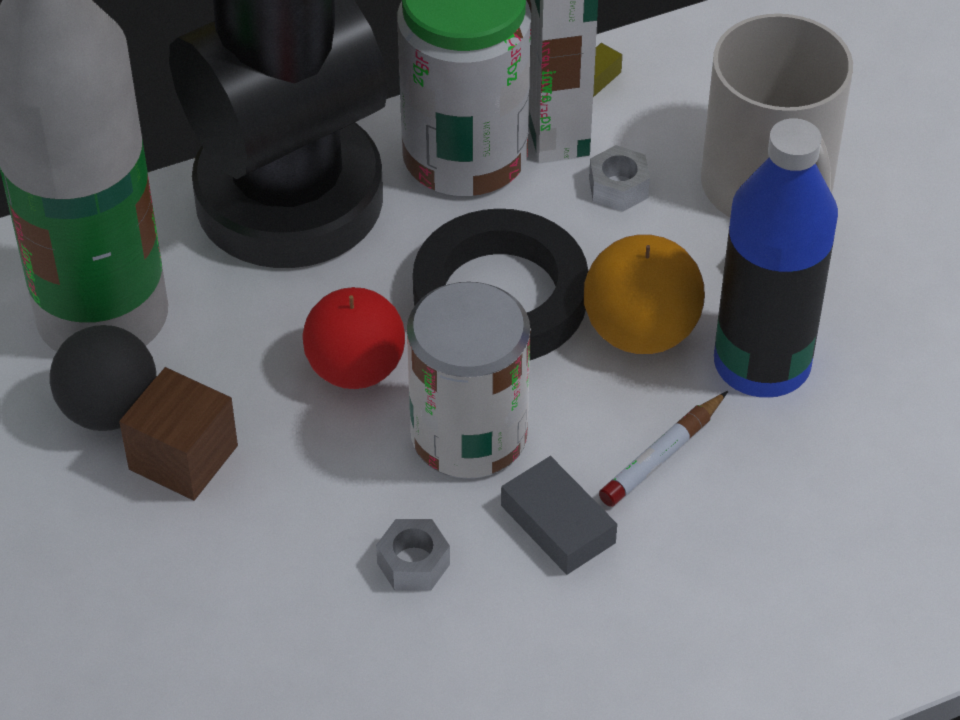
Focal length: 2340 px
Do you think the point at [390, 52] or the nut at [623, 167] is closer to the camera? The nut at [623, 167].
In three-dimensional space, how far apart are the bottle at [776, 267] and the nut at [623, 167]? 0.8 ft.
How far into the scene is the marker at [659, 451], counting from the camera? 4.8 ft.
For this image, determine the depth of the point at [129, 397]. 4.8 ft.
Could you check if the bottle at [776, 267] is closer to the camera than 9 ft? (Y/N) Y.
